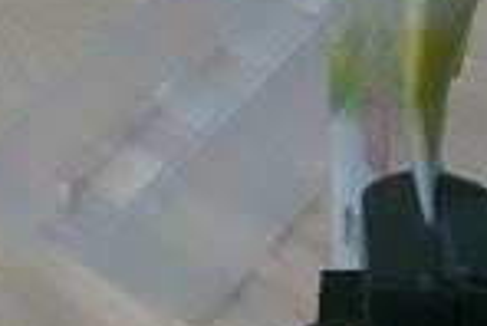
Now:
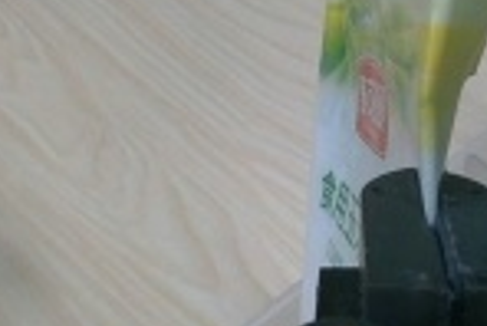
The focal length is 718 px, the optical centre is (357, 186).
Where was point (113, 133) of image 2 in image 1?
out of view
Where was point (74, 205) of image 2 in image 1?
out of view
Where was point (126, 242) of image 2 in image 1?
out of view
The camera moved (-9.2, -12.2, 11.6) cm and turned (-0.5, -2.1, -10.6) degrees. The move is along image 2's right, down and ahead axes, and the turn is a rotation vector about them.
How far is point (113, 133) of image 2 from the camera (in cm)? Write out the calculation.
Same point in image 1: out of view, so can't triangulate
Depth ≈ 37.3 cm
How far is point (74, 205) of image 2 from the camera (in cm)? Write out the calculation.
Same point in image 1: out of view, so can't triangulate
Depth ≈ 34.8 cm
